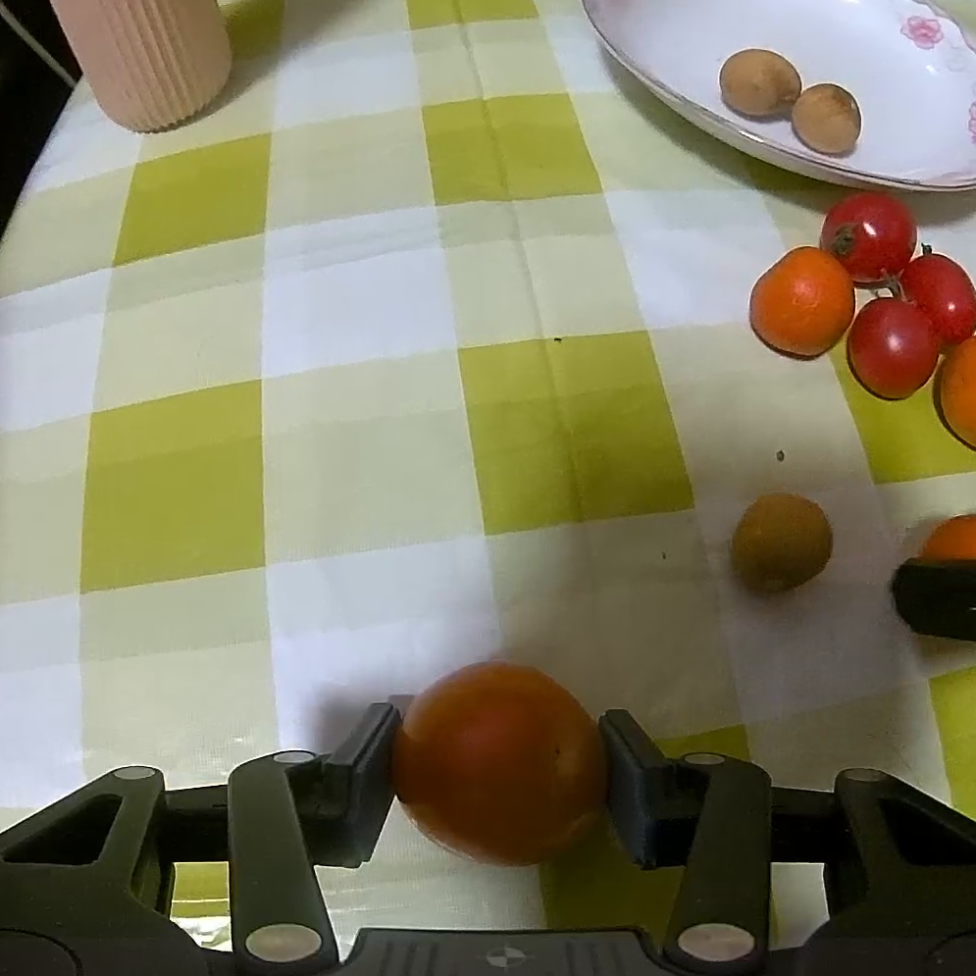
Q1. Quick one: depth of the large orange-red fruit located at [497, 759]? Answer in a sentence.
A1. From where the picture was taken, the large orange-red fruit located at [497, 759] is about 122 mm away.

Q2. the large orange-red fruit located at [497, 759], width
Answer in a sentence.
A2. The large orange-red fruit located at [497, 759] is roughly 36 mm across.

Q3. How far is the pink ribbed cup located at [105, 7] from me, looking through this camera? Answer in a sentence.
A3. The range from the camera to the pink ribbed cup located at [105, 7] is 164 mm.

